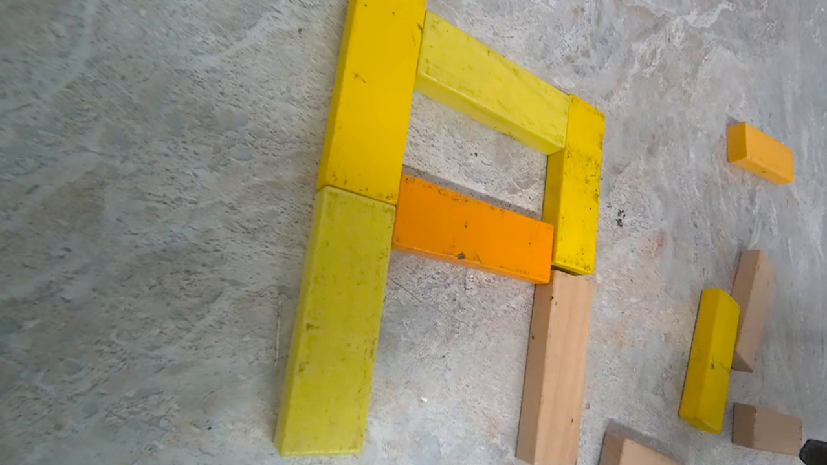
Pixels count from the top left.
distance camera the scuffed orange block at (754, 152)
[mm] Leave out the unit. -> 347
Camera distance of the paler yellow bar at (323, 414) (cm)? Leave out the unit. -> 14.8
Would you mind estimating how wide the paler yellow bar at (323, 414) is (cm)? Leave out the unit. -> 2.9
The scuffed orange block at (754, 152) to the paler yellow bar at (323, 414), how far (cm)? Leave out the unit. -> 36.3
